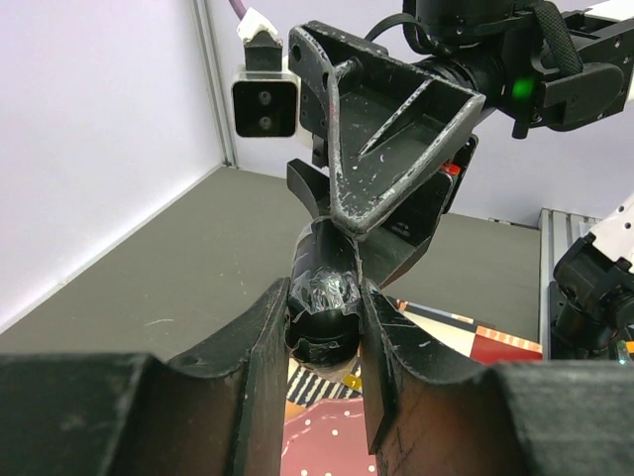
I'm wondering how far pixel (605, 337) is from pixel (220, 279). Use m. No need to be exact. Just the number. Answer: 0.54
Pixel (220, 279) is how far from the camera? Use m. No need to be exact. Just the number. Answer: 0.63
Is pixel (548, 159) or is pixel (605, 337) the farther one from the camera? Answer: pixel (548, 159)
which is deeper pixel (381, 193) or pixel (405, 332) Answer: pixel (381, 193)
How do pixel (3, 330) and pixel (101, 456) compare, which is closer to the camera? Answer: pixel (101, 456)
Let me check the distance from pixel (381, 193) to pixel (405, 332). Use m. No need to be exact. Just the number. Answer: 0.05
